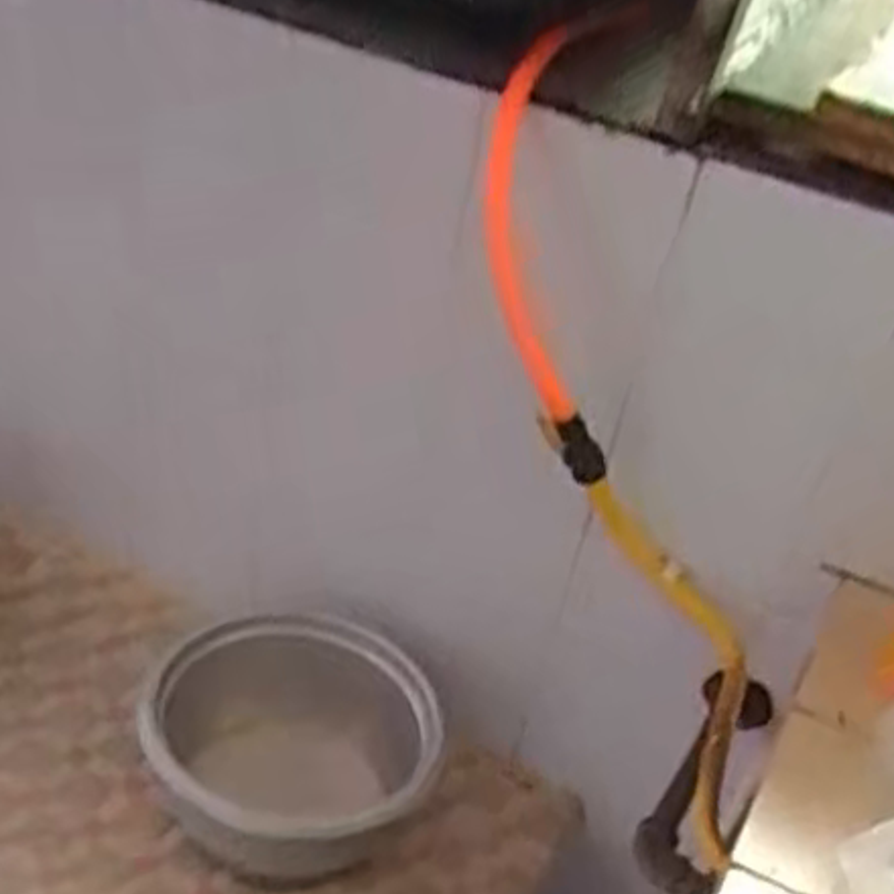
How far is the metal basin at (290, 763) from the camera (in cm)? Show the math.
Opposite edges: (137, 738), (447, 738)
Real size ~ 28.1 cm
Apparent size = 447 - 137 = 310 px
Focal length ~ 1240 px
Depth = focal length * real size / apparent size = 1240 * 28.1 / 310 = 112.4 cm
